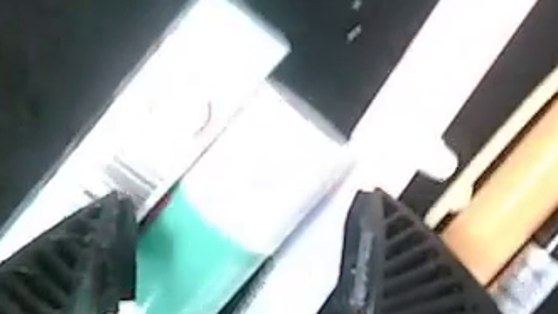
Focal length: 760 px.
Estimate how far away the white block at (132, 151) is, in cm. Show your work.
True size ≈ 1.7 cm
Edges: (95, 120), (173, 185)
Size in the image = √((173 − 95)² + (185 − 120)²) = 102 px
Depth = focal length × true size / size in the image = 760 × 1.7 / 102 = 12.7 cm
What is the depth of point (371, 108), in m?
0.127
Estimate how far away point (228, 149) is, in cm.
12.3
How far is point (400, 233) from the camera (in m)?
0.111
